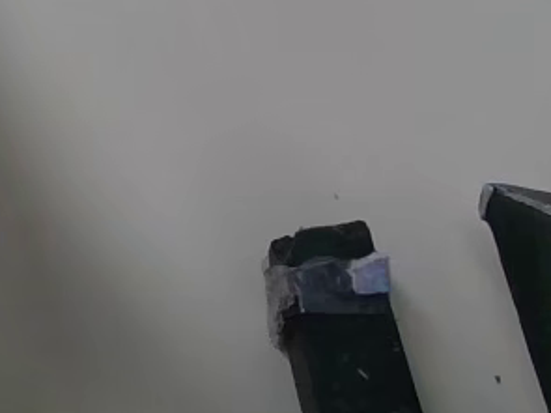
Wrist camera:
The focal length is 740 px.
**Does the spot at pixel (146, 247) appear closer to the camera than the spot at pixel (495, 204) in this picture?**
no

**Of the spot at pixel (501, 240) and the spot at pixel (223, 331), which has the smaller depth?**
spot at pixel (501, 240)

**Guess how far the spot at pixel (170, 255) is from the lens. Use cm. Just the number.**
13.1

**Please report the distance between the lens and the spot at pixel (68, 114). Use cm. Just the number.**
13.8

**Please report the distance between the lens and the spot at pixel (284, 412). Use cm. Just the number.**
12.4

**What is the true 3D distance from the spot at pixel (284, 412) to the spot at pixel (223, 331), in cm? Just the number.**
1.6

**how far the spot at pixel (501, 240) from the spot at pixel (495, 204)
Use cm. Just the number.**
0.5

